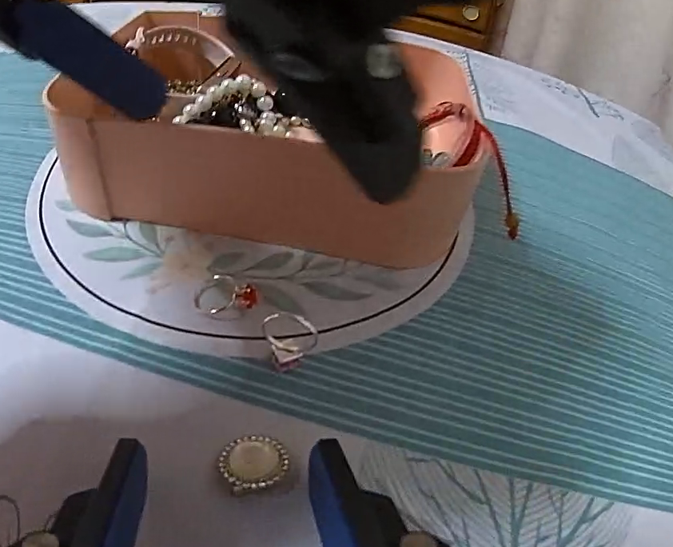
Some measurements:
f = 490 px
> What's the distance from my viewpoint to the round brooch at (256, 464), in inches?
About 5.0 inches
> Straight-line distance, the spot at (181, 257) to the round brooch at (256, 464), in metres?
About 0.085 metres
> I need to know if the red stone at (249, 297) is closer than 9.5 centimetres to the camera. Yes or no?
No
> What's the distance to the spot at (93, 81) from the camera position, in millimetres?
About 129 millimetres
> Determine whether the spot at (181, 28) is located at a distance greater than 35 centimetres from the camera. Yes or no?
No
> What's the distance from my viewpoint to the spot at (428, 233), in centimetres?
About 18.0 centimetres
